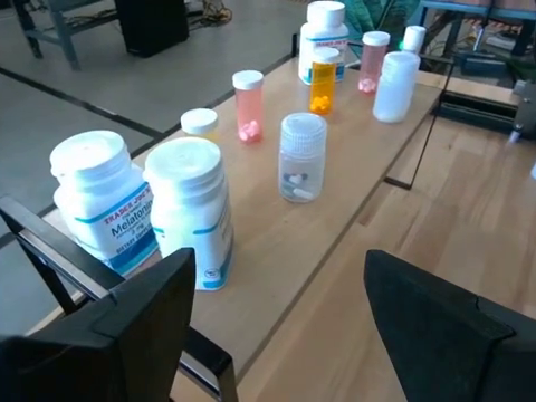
Q: In gripper coordinates, how is the white cap located at (x=246, y=78) offset from the fingertips? Measure in millimeters. Reply in plain English.
A: Approximately 18 mm left, 51 mm up and 235 mm forward.
Q: Do you know how far the fingertips are from the yellow bottle located at (x=325, y=56)? Measure in millimeters. Reply in plain English.
A: 294 mm from the fingertips.
